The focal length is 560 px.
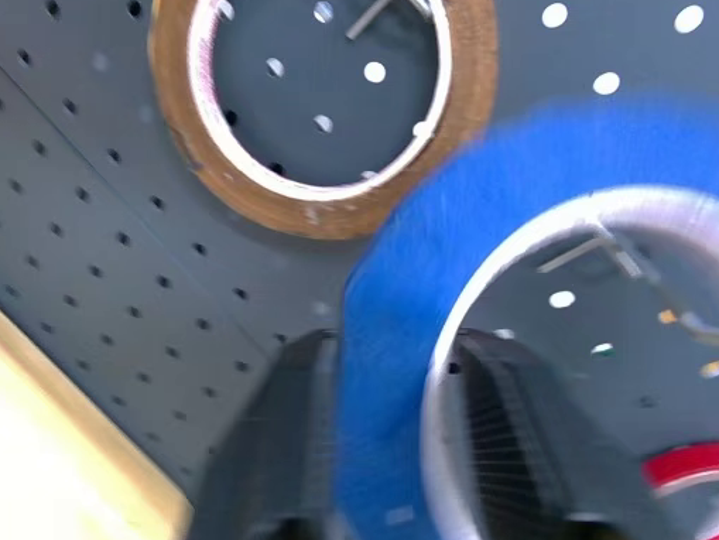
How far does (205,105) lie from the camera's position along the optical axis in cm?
18.7

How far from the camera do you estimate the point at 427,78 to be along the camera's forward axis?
6.71 inches

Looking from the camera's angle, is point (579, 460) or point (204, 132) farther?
point (204, 132)

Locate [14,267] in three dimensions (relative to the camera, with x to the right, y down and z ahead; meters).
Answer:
(-0.159, -0.001, 0.249)

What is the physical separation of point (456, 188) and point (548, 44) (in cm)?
8.7

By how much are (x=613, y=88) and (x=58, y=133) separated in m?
0.20

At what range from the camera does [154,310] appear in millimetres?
236

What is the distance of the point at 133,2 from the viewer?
0.19m

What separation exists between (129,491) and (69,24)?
0.705 feet

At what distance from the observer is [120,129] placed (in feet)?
0.68

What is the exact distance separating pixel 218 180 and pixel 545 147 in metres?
0.12

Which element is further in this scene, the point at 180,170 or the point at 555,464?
the point at 180,170

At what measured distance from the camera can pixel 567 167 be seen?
4.04 inches

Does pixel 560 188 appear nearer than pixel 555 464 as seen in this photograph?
No

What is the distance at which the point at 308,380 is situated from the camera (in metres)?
0.08

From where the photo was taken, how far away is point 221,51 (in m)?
0.18

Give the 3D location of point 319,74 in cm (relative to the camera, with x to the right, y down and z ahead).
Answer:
(-1.3, -6.2, 17.8)
